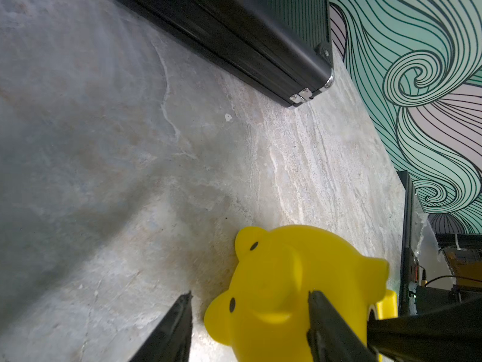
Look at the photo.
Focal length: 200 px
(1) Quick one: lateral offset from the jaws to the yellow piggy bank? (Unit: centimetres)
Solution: right by 2.6
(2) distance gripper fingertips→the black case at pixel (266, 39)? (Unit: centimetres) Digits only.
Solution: 18.1
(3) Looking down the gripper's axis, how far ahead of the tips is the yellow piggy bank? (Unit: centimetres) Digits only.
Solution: 2.1
